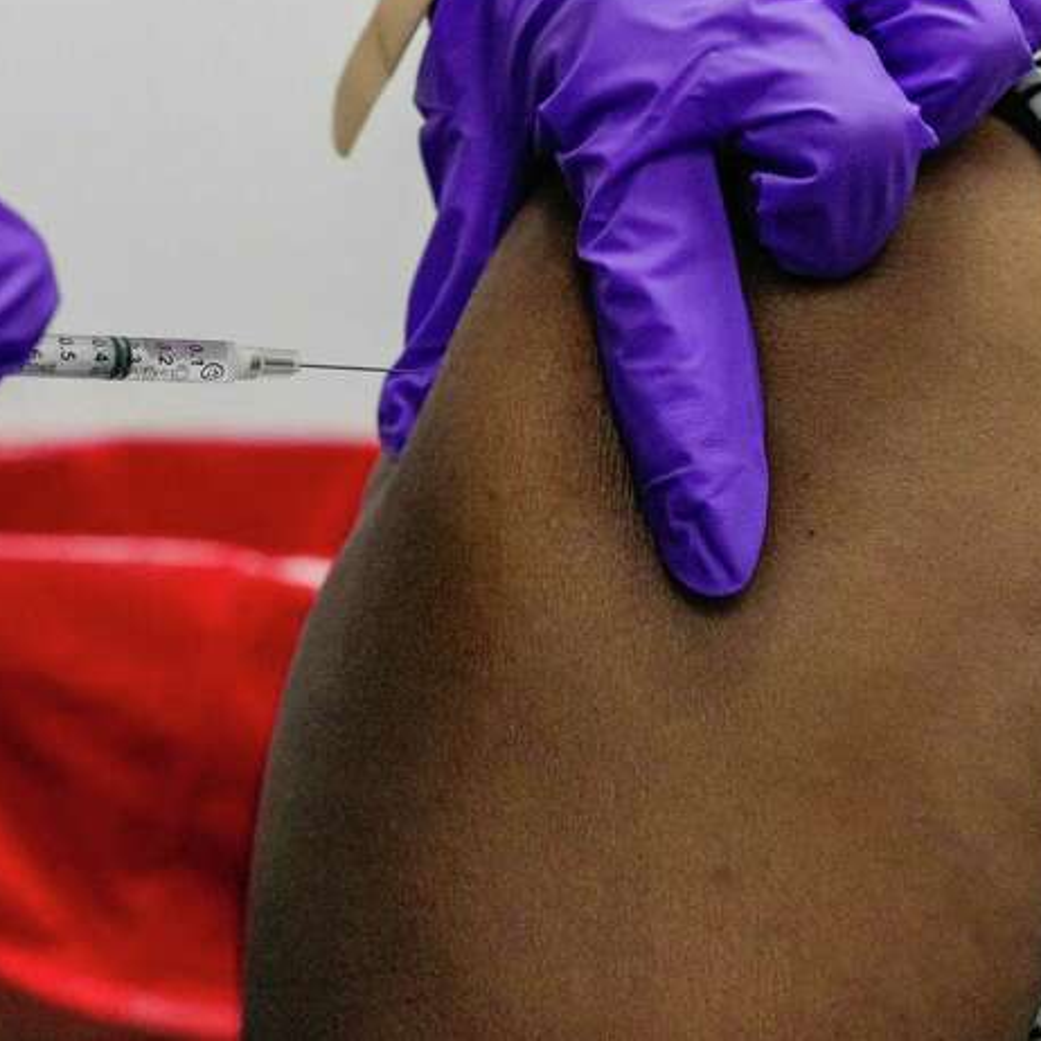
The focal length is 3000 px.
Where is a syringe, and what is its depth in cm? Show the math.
Pixel: (165, 359)
Endpoints: (30, 359), (381, 372)
Size in the image = √((381 - 30)² + (372 - 359)²) = 351 px
Physical size ≈ 5.2 cm
Distance from the camera = focal length · physical size / size in the image = 3000 · 5.2 / 351 = 44.4 cm
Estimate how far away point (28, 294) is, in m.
0.385
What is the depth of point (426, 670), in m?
0.390
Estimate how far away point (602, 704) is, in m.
0.382
